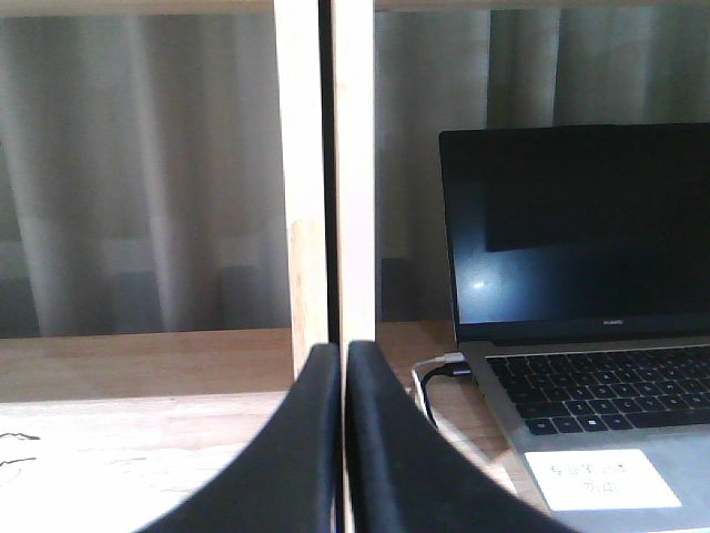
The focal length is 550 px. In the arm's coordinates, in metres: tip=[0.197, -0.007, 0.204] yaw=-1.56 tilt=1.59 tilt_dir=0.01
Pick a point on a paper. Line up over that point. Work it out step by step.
Paper: at (600, 478)
Where the gripper would land: below the picture
Error right in the picture ≈ 0.163 m
Error up in the picture ≈ 0.172 m
Picture right, in the arm's axes = (cos(yaw), sin(yaw)) = (cos(-1.56), sin(-1.56)) = (0.011, -1.000)
Picture up, in the arm's axes = (-sin(yaw), cos(yaw)) = (1.000, 0.011)
Move = error right * picture right + error up * picture up = 0.163 * (0.011, -1.000) + 0.172 * (1.000, 0.011) = (0.174, -0.161) m
Target = tip + move = (0.197, -0.007) + (0.174, -0.161) = (0.371, -0.168) m
Length of the move = sqrt(0.174^2 + (-0.161)^2) = 0.237 m
Lined up to begin with (within 0.02 m)? 0.237 >= 0.02, so no
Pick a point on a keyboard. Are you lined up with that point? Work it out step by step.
Keyboard: at (600, 391)
Where the gripper would land: below the picture
Error right in the picture ≈ 0.208 m
Error up in the picture ≈ 0.268 m
Picture right, in the arm's axes = (cos(yaw), sin(yaw)) = (cos(-1.56), sin(-1.56)) = (0.011, -1.000)
Picture up, in the arm's axes = (-sin(yaw), cos(yaw)) = (1.000, 0.011)
Move = error right * picture right + error up * picture up = 0.208 * (0.011, -1.000) + 0.268 * (1.000, 0.011) = (0.270, -0.205) m
Target = tip + move = (0.197, -0.007) + (0.270, -0.205) = (0.467, -0.212) m
Length of the move = sqrt(0.270^2 + (-0.205)^2) = 0.339 m
Lined up (within 0.02 m)? 0.339 >= 0.02, so no
